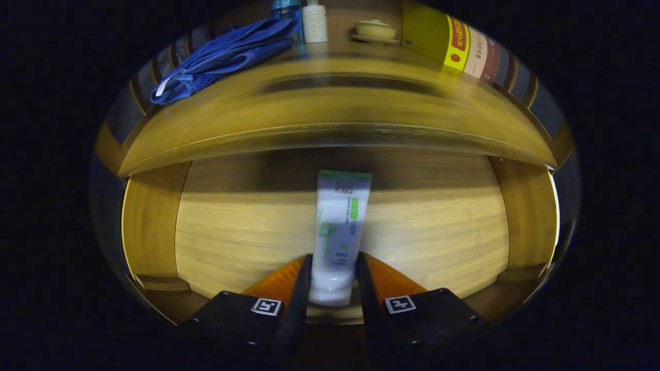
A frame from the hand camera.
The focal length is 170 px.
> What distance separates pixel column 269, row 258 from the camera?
Somewhere near 0.146 m.
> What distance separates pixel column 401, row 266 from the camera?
Somewhere near 0.144 m.
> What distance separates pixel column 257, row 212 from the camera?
Somewhere near 0.162 m.
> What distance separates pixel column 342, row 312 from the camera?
Somewhere near 0.129 m.
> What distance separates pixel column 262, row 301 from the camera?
Somewhere near 0.062 m.
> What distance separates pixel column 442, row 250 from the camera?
Somewhere near 0.149 m.
